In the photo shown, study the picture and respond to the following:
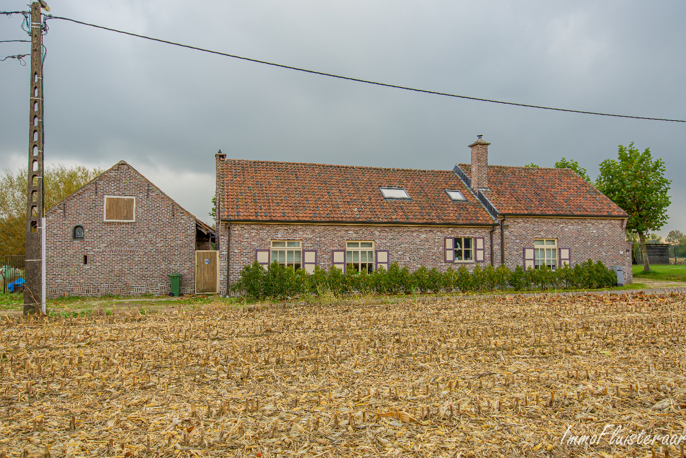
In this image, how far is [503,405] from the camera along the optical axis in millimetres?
4872

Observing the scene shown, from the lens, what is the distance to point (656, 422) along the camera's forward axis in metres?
4.39

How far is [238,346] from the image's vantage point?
7888mm

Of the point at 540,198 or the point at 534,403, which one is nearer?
the point at 534,403

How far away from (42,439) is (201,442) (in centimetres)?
152

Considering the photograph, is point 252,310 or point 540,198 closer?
point 252,310

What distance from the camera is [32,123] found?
11307mm

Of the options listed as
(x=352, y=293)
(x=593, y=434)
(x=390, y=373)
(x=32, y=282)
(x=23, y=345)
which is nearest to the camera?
(x=593, y=434)

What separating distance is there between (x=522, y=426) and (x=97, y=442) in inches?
161

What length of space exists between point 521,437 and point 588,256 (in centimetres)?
1997

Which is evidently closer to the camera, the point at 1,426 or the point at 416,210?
the point at 1,426

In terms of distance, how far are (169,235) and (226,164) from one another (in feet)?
14.0

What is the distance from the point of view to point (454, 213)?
20308 mm

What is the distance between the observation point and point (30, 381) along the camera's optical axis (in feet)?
18.8

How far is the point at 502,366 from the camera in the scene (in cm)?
647

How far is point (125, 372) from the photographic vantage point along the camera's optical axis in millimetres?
6243

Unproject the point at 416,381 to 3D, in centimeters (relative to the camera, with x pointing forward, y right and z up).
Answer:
(576, 97, -201)

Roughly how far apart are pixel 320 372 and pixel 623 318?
27.1ft

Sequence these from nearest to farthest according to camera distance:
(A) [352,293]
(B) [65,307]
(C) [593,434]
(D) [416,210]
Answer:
(C) [593,434] < (B) [65,307] < (A) [352,293] < (D) [416,210]

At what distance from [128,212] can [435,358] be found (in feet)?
51.7

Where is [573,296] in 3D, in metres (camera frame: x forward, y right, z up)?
(15.35, 8.19, -2.38)

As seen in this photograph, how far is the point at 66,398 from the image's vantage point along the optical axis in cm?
527

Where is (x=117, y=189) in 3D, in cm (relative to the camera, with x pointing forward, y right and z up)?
(1836, -952, 168)
